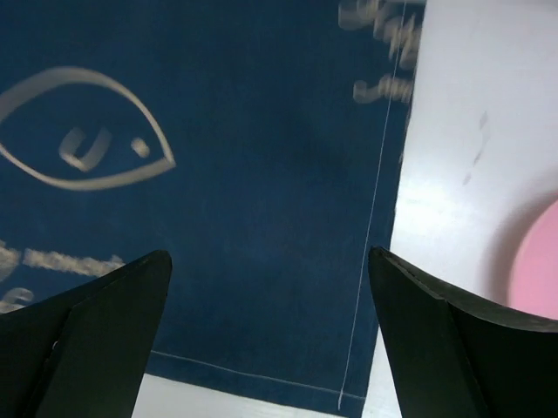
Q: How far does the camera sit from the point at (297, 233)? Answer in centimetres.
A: That's 30.2 centimetres.
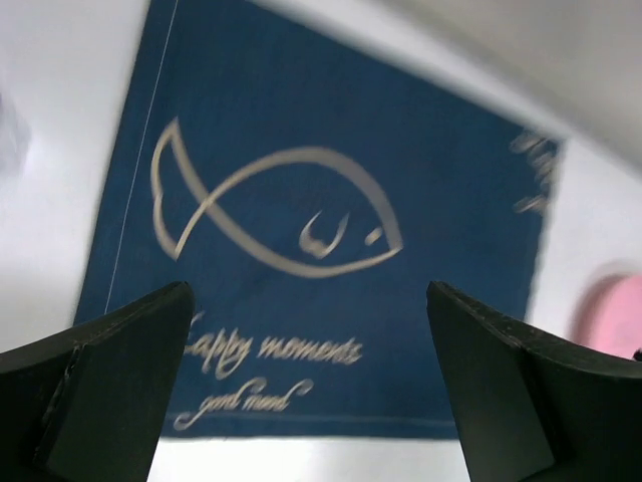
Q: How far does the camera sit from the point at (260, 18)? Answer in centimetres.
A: That's 30.9 centimetres.
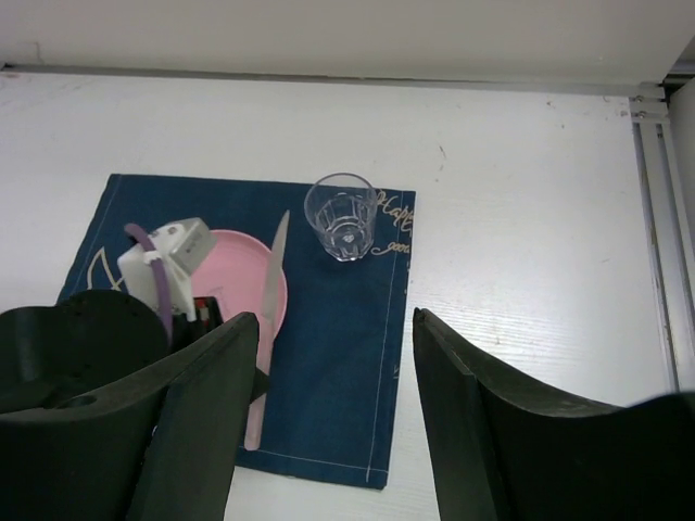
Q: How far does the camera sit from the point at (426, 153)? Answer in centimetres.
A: That's 61.0 centimetres.
